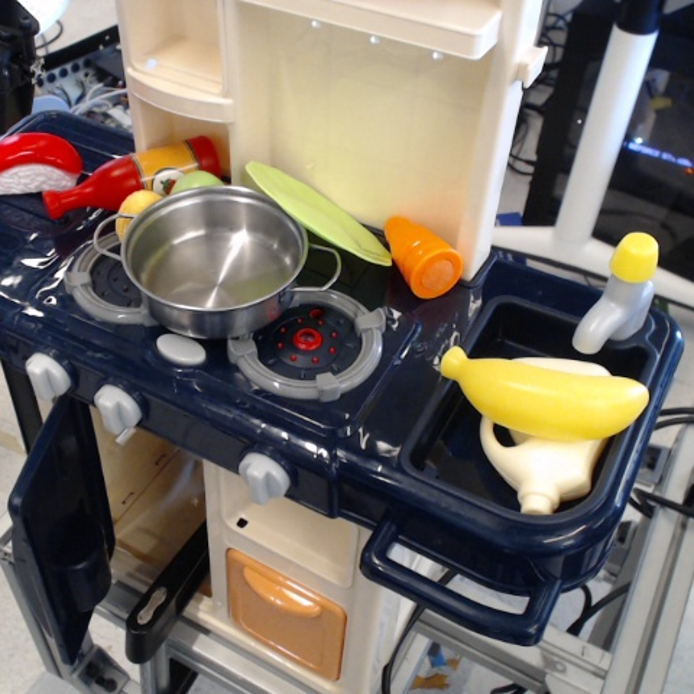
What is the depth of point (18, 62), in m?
0.42
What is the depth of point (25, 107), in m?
0.46
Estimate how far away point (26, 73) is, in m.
0.42
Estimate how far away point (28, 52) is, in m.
0.42
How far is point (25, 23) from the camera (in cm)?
40.8
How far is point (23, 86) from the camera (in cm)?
45.0
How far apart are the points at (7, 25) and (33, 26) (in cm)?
1.2
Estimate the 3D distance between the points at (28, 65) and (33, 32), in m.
0.02
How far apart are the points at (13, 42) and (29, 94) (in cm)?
3.9
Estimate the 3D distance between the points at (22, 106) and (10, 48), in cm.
4.7
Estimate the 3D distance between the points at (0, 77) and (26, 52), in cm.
1.8
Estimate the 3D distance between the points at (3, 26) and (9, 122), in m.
0.06
